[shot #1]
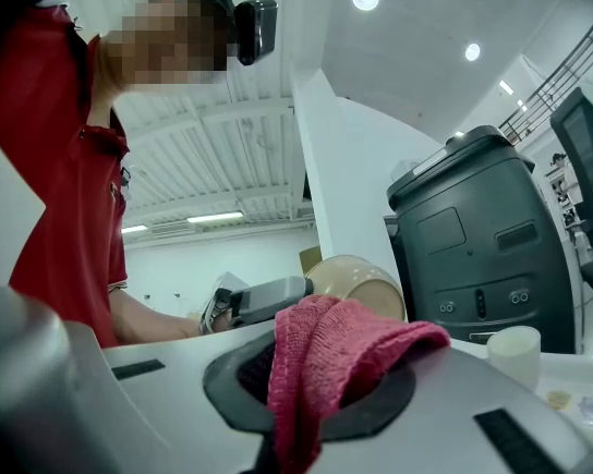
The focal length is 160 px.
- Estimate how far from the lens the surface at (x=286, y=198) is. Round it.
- Approximately 3.4 meters.
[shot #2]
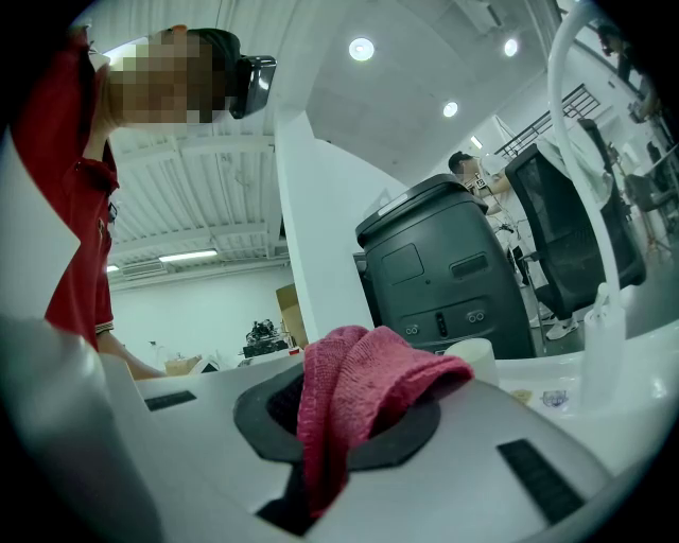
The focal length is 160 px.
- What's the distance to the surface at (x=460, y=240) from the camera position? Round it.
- That's 0.4 meters.
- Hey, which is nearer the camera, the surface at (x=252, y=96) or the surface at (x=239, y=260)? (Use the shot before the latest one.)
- The surface at (x=252, y=96) is nearer the lens.
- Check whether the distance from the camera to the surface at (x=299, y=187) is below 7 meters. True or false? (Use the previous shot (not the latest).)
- True.
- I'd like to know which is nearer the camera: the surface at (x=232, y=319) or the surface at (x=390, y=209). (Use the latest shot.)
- The surface at (x=390, y=209) is closest.
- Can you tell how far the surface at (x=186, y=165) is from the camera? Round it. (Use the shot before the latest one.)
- 2.3 meters, roughly.
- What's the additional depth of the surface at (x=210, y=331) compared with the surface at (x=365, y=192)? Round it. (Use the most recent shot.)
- I'd say 0.6 meters.
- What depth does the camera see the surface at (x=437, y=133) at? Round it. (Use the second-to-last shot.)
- Around 3.4 meters.
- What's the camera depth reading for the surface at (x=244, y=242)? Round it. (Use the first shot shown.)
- It's about 4.0 meters away.
